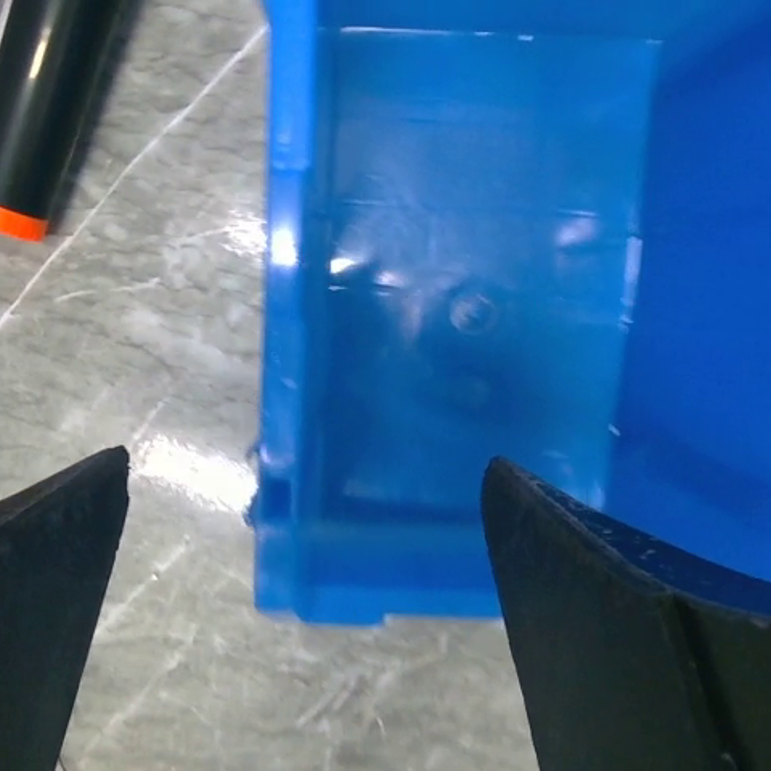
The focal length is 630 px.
Which way, and how far, should the hand shift sideways to be centered on the blue bin near (x=558, y=220)? 0.099m right
how much distance between gripper fingers and the black cylinder near (x=50, y=63) 0.183m
How far does the arm still need to advance before the fingertips are even with the blue bin near (x=558, y=220)? 0.137m
